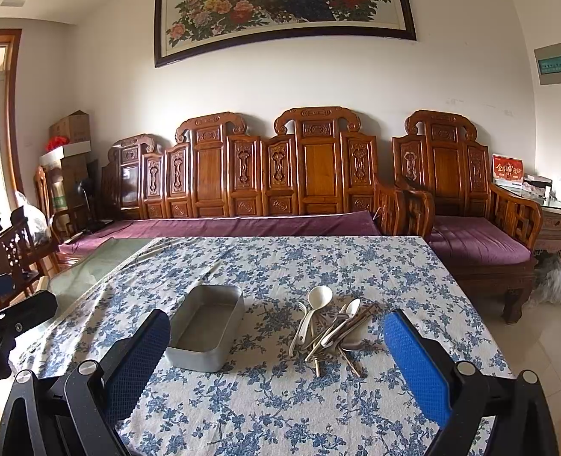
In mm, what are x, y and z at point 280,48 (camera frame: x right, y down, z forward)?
(5, -1141, 1399)

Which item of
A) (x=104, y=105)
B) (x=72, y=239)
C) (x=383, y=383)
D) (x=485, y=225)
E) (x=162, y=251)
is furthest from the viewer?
(x=104, y=105)

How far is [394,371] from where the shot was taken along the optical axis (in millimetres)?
367

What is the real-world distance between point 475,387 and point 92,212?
2178 mm

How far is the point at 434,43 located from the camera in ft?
3.87

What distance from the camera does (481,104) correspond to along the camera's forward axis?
123.4cm

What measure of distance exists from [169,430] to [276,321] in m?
0.31

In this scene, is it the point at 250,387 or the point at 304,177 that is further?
the point at 304,177

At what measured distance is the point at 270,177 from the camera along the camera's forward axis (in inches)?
62.28

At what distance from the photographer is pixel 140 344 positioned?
0.08 meters

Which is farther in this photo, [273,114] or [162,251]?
[273,114]

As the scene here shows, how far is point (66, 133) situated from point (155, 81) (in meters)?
0.90

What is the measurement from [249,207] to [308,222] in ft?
1.35

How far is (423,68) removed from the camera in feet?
4.15

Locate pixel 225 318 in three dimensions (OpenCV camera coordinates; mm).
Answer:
(-119, 195, 540)

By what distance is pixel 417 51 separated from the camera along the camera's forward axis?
4.038 ft

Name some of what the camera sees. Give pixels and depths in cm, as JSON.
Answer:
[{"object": "blue-flowered white tablecloth", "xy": [279, 413], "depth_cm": 31.7}, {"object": "carved wooden bench", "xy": [279, 177], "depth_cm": 157.3}]

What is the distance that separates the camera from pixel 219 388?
1.197ft
